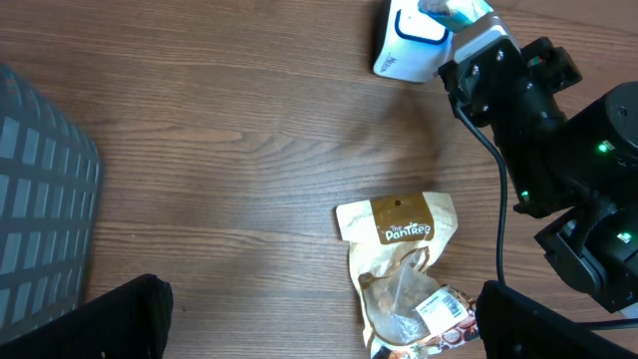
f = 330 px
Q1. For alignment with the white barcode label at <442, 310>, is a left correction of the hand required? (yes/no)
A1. No

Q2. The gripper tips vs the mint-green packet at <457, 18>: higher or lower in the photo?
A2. Lower

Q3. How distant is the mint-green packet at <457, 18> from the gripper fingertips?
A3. About 335 mm

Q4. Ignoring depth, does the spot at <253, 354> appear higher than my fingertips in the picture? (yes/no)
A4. No

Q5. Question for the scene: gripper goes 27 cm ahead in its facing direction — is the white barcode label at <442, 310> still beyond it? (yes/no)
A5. No

